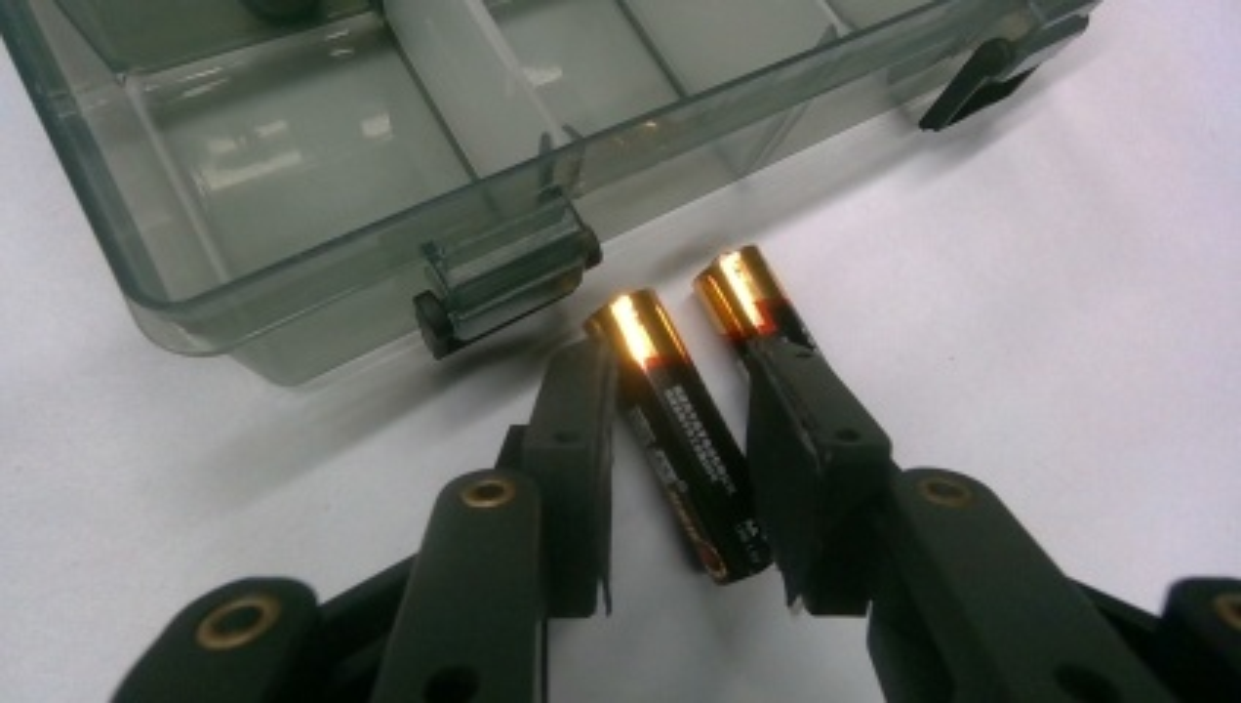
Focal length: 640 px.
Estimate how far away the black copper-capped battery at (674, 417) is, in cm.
10.1
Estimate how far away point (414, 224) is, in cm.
7.3
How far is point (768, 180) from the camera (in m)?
0.135
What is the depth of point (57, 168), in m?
0.106
